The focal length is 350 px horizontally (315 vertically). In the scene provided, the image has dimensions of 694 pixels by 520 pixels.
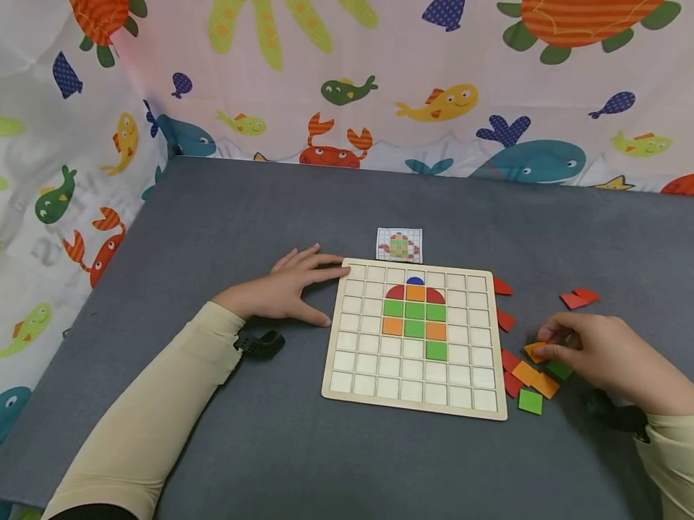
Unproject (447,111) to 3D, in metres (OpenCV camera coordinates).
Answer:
(0.149, -0.247, 0.527)

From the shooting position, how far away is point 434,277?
51.7 centimetres

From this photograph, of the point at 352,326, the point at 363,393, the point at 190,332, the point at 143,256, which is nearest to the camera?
the point at 190,332

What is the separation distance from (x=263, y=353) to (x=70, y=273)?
0.966ft

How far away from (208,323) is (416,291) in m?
0.283

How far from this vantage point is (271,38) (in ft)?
1.517

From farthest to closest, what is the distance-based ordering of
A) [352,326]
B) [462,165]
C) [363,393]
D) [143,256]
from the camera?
1. [462,165]
2. [143,256]
3. [352,326]
4. [363,393]

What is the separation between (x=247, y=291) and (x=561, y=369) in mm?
411

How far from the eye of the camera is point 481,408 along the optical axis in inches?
16.62

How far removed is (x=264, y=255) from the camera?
551 mm

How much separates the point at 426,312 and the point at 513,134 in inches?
13.32

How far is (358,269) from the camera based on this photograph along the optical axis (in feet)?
1.725

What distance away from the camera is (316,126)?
1.913 ft

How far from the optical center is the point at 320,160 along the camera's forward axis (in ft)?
2.115

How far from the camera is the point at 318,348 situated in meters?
0.465

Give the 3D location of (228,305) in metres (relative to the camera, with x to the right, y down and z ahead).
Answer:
(-0.143, 0.060, 0.416)

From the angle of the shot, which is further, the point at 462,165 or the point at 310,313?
the point at 462,165

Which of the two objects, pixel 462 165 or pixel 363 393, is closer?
pixel 363 393

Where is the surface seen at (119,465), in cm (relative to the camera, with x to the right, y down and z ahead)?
(-21.8, 21.9, 32.9)

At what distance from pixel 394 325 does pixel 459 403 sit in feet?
0.423

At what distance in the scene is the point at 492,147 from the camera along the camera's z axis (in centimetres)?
57.6

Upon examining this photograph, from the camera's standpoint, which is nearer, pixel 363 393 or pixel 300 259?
pixel 363 393

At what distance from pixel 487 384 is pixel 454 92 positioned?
0.440 meters
